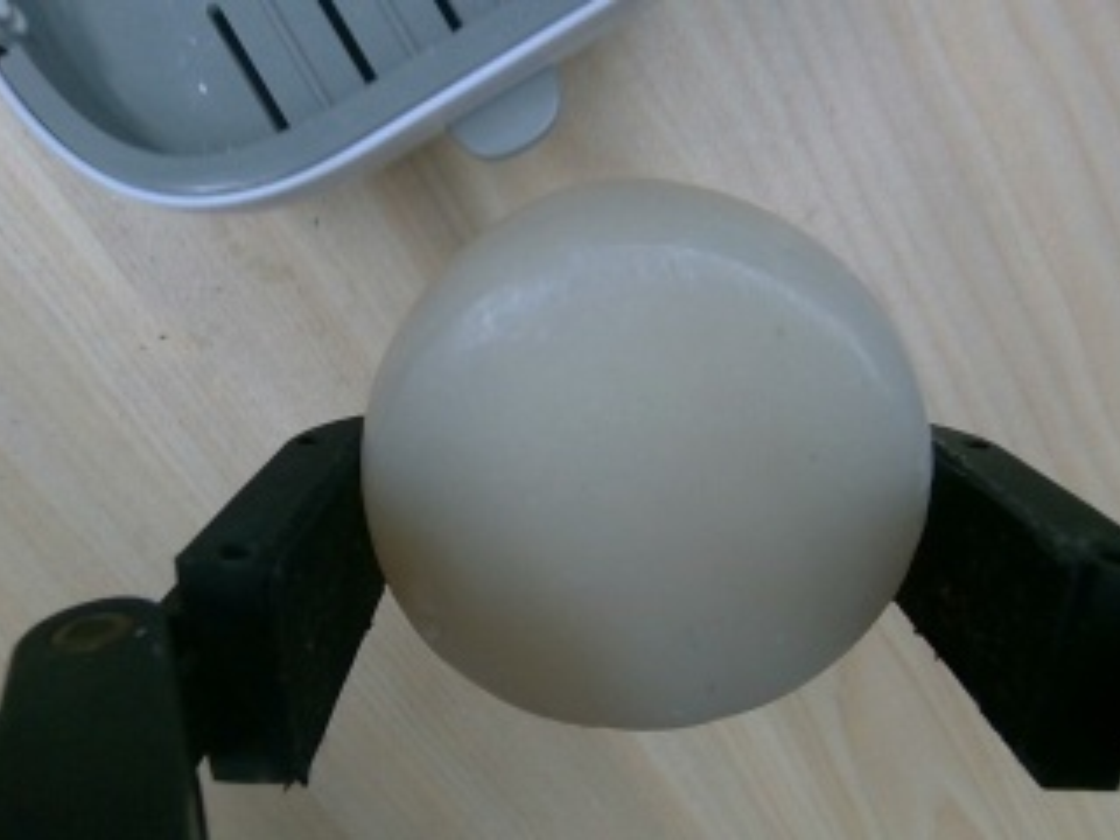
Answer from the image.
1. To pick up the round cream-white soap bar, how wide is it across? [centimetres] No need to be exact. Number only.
6
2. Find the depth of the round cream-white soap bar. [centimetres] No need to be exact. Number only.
8
